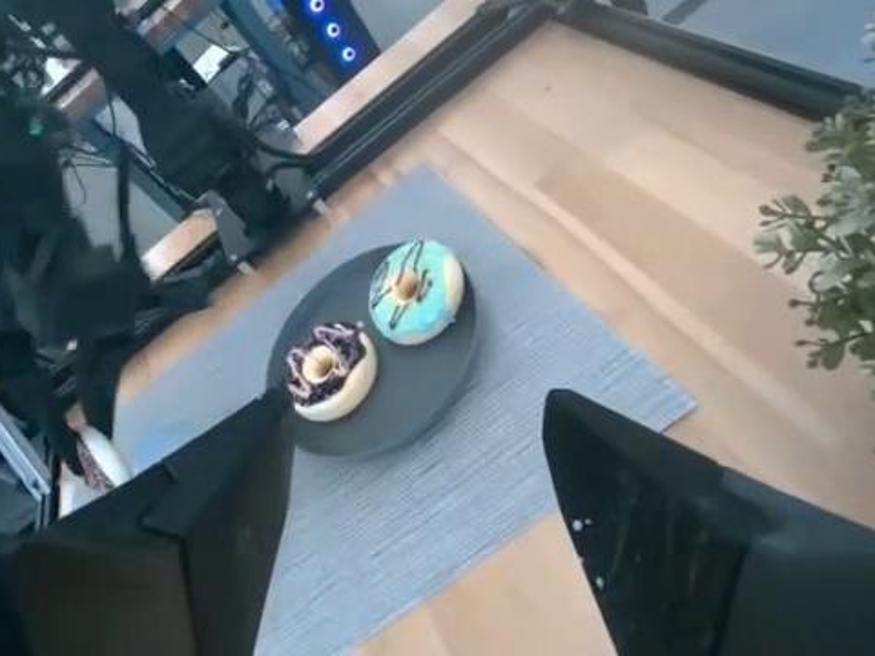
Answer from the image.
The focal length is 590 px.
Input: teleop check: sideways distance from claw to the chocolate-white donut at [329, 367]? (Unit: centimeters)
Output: left by 4.3 cm
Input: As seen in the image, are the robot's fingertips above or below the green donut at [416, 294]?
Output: below
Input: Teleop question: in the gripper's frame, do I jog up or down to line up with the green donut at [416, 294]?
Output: down
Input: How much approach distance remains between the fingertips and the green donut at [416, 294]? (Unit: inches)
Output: 12.9 in
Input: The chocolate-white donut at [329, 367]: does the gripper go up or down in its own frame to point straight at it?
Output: down
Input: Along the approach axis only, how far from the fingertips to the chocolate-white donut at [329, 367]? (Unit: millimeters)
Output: 332 mm
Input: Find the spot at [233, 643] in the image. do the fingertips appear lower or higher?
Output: higher
